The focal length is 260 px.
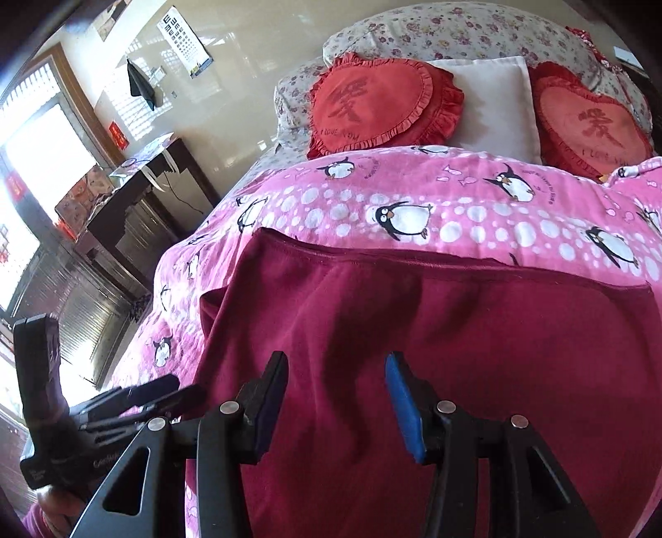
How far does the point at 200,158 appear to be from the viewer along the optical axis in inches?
52.92

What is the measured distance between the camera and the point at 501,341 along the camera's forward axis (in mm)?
122

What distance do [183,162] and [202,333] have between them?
1566 mm

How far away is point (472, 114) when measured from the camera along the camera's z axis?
375 mm

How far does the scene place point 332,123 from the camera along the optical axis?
0.516m

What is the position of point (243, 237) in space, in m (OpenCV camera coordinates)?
(-0.108, -0.068, 0.289)

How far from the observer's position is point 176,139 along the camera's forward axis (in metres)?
1.172

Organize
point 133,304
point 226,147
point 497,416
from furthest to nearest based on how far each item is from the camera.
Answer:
1. point 133,304
2. point 226,147
3. point 497,416

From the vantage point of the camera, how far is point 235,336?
0.665 feet

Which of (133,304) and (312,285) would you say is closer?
(312,285)

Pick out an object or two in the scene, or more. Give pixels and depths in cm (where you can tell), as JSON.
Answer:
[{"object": "garment", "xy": [455, 339], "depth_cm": 13.5}, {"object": "floral pillow", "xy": [455, 29]}, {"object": "dark desk", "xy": [139, 195], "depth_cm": 107.3}, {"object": "white pillow", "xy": [492, 99]}]

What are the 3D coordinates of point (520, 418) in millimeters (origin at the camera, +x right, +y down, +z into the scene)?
(63, 42, 62)

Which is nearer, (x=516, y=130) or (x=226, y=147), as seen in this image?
(x=516, y=130)

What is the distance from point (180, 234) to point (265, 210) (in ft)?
7.595

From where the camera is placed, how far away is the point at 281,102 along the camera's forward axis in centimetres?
65.6

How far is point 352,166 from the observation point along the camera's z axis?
26.3 centimetres

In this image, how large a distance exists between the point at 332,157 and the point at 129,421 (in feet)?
1.151

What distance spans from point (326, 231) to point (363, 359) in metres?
0.131
